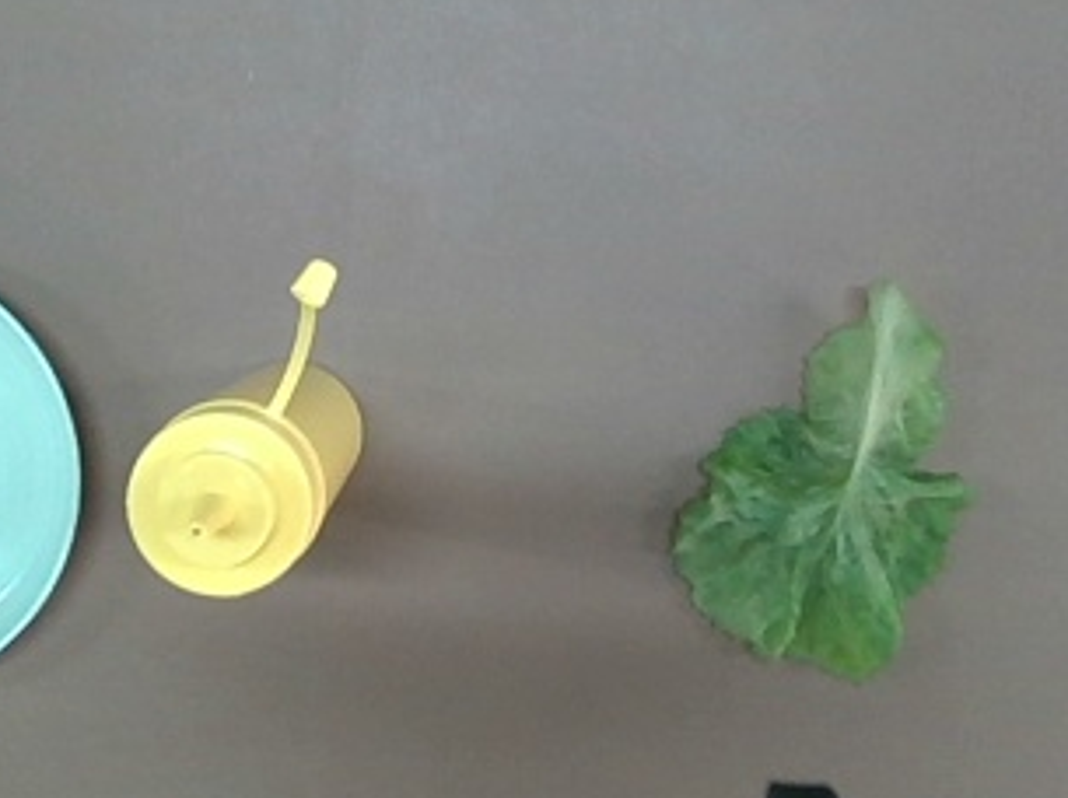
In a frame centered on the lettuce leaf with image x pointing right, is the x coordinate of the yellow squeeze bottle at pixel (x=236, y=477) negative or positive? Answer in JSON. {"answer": "negative"}
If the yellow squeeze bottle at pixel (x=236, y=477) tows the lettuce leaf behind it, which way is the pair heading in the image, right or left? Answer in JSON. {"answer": "left"}
